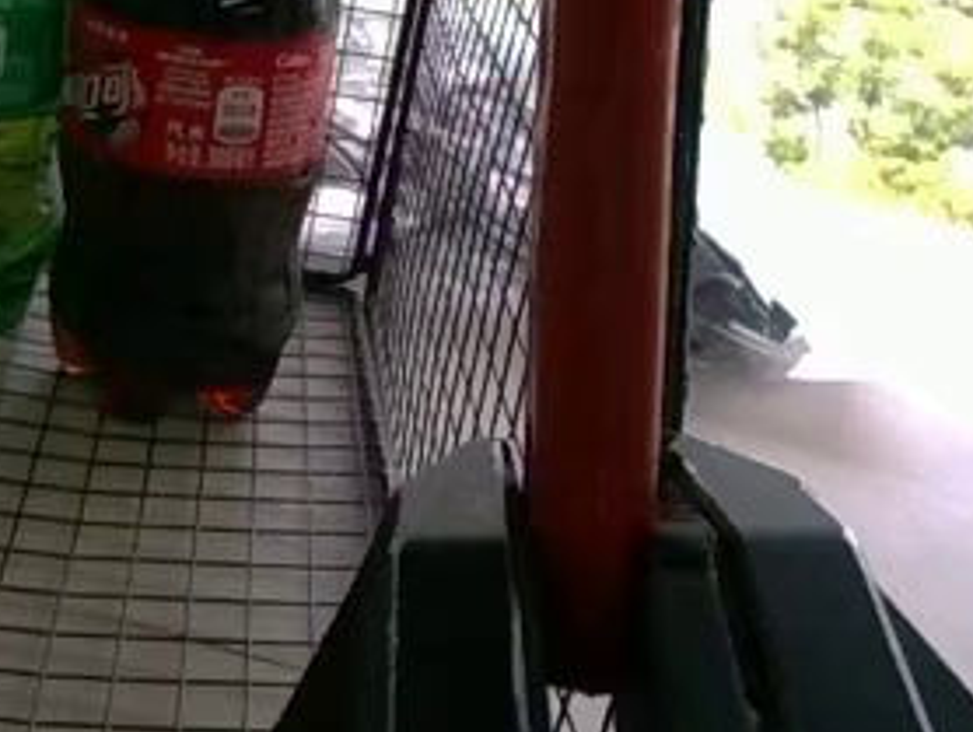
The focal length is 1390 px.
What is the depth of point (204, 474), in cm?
32.9
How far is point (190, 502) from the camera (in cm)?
31.7
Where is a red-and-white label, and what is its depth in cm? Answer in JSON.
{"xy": [218, 110], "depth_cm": 30.7}
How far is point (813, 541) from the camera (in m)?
0.080
